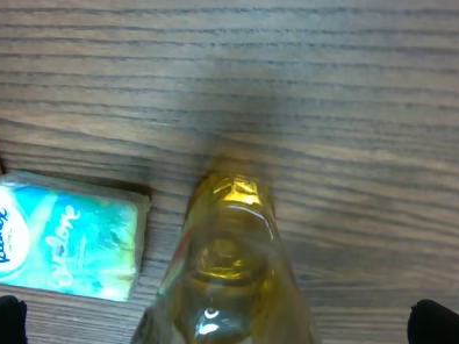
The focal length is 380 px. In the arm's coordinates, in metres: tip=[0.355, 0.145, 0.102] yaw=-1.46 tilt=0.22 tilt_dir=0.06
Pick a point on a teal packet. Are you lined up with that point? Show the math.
Teal packet: at (64, 229)
Going straight down, the gripper lands at: (226, 203)
Gap right in the image ≈ -0.076 m
Gap up in the image ≈ -0.006 m
Image right, in the arm's axes = (cos(yaw), sin(yaw)) = (cos(-1.46), sin(-1.46)) = (0.111, -0.994)
Image up, in the arm's axes = (-sin(yaw), cos(yaw)) = (0.994, 0.111)
Move = gap right · image right + gap up · image up = -0.076 · (0.111, -0.994) + (-0.006) · (0.994, 0.111) = (-0.014, 0.075) m
New position = tip + move = (0.355, 0.145) + (-0.014, 0.075) = (0.341, 0.220) m
Length of the move = √((-0.014)² + 0.075²) = 0.076 m
Lined up (within 0.02 m)? 0.076 ≥ 0.02, so no
